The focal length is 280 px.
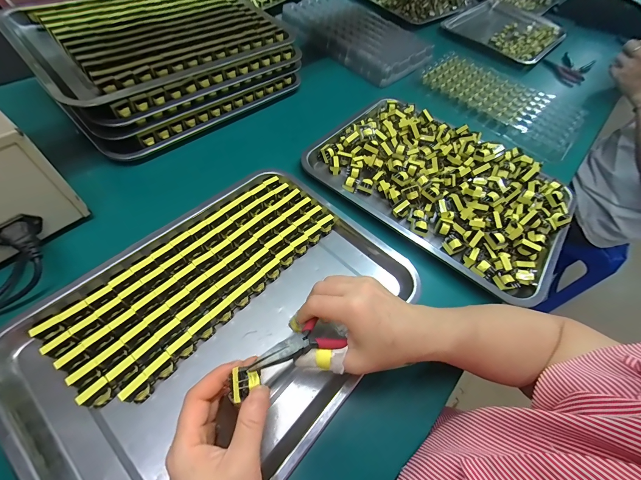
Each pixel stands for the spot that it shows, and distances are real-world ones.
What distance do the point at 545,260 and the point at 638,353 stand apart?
0.19m

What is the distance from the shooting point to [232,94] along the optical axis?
1.678ft

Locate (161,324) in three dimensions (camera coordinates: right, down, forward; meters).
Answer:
(-0.167, 0.088, 0.298)

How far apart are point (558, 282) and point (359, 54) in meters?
1.08

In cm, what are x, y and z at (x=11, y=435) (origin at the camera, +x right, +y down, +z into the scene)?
(-25.8, 16.3, 23.7)

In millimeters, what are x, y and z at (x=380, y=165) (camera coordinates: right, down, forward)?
(95, -118, 450)

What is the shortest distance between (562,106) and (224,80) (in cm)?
71.9

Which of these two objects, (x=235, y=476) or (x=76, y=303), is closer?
(x=235, y=476)

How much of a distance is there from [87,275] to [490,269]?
1.630 feet

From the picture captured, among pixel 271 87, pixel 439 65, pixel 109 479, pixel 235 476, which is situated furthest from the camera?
pixel 439 65

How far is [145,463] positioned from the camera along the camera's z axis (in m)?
0.25

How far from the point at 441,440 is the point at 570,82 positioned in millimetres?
942

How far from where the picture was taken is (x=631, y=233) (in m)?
0.75

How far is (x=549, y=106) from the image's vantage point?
62.9cm

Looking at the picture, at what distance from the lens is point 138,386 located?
0.26m

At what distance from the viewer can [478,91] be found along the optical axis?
2.080 feet

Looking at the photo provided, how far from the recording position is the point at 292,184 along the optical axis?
431 mm

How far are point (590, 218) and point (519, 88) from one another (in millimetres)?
426

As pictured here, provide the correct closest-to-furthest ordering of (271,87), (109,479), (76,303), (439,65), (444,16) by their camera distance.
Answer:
1. (109,479)
2. (76,303)
3. (271,87)
4. (439,65)
5. (444,16)

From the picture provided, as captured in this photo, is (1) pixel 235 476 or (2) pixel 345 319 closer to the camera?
(1) pixel 235 476

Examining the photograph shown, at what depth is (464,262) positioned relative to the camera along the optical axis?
0.40 metres

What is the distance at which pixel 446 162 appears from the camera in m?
0.48

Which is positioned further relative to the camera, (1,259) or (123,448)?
(1,259)
